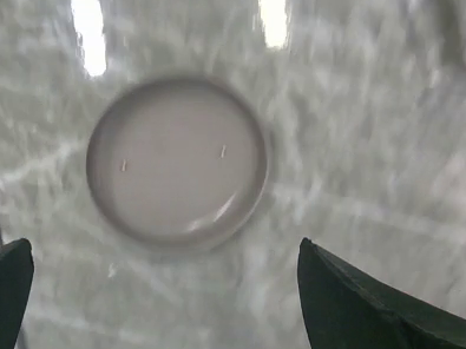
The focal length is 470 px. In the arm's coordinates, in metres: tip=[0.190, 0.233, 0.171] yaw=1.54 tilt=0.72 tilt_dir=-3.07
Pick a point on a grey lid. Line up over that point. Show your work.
Grey lid: at (178, 156)
Spot straight below the gripper: (193, 183)
Error right in the picture ~ -0.010 m
Error up in the picture ~ 0.018 m
Picture right, in the arm's axes = (cos(yaw), sin(yaw)) = (cos(1.54), sin(1.54)) = (0.031, 1.000)
Picture up, in the arm's axes = (-sin(yaw), cos(yaw)) = (-1.000, 0.031)
Move = error right * picture right + error up * picture up = -0.010 * (0.031, 1.000) + 0.018 * (-1.000, 0.031) = (-0.018, -0.009) m
New position = tip + move = (0.190, 0.233) + (-0.018, -0.009) = (0.172, 0.224) m
Length of the move = sqrt((-0.018)**2 + (-0.009)**2) = 0.02012 m
Lined up to begin with (within 0.02 m)? 0.02012 >= 0.02, so no
